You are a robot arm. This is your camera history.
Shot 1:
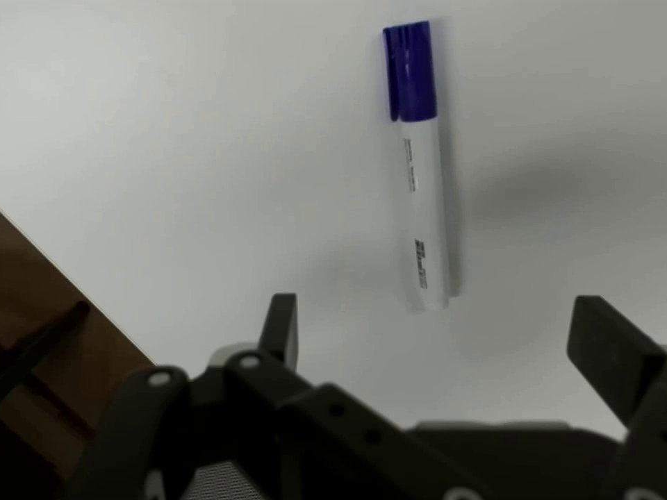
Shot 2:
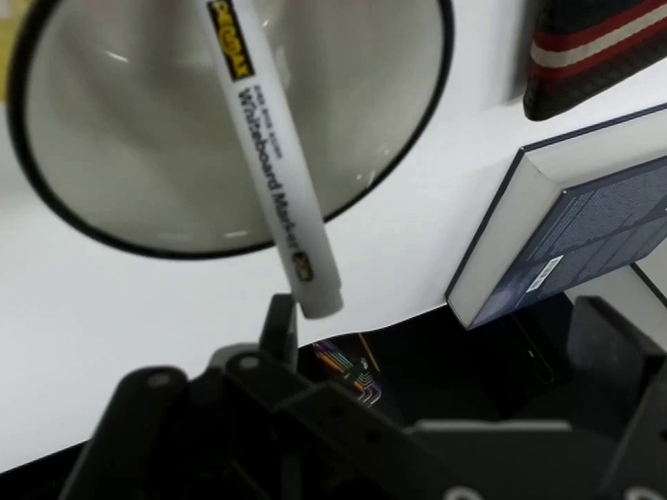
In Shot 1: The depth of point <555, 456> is eighty-eight millimetres.
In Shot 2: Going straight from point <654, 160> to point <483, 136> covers one hundred thirty-four millimetres.
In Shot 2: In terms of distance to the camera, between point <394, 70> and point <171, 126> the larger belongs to point <171, 126>.
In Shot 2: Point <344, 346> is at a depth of seven hundred seventy-seven millimetres.
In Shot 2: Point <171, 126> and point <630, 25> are two hundred twenty-two millimetres apart.
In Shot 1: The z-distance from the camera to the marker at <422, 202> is two hundred thirty millimetres.
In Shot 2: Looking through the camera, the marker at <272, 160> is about one hundred twenty-eight millimetres away.
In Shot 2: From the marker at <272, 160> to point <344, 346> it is six hundred seventy-two millimetres.
